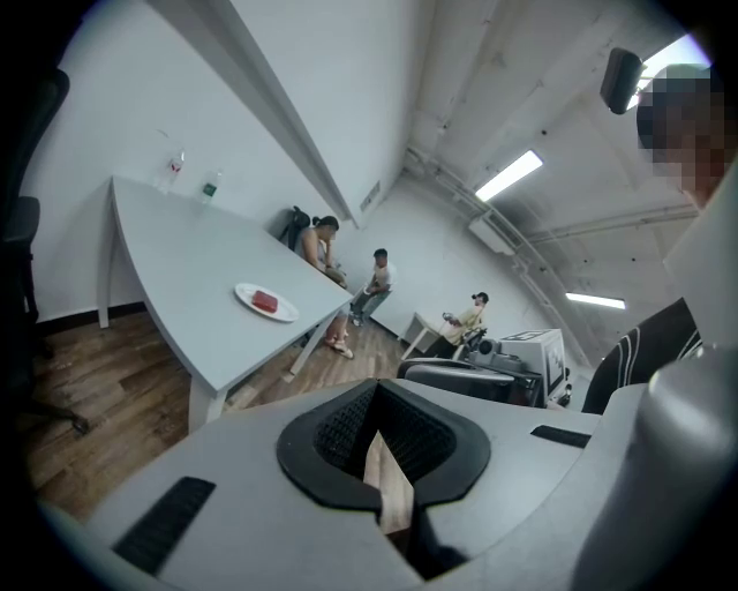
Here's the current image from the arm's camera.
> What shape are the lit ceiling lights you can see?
long rectangles
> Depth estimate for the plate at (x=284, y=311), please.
0.44m.
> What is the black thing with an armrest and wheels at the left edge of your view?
It is an office chair.
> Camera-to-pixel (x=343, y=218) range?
2.70m.
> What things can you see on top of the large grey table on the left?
two bottles, a white plate, a red block
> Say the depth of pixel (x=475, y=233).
3.36m.
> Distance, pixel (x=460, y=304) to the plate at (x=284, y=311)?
3.89m.
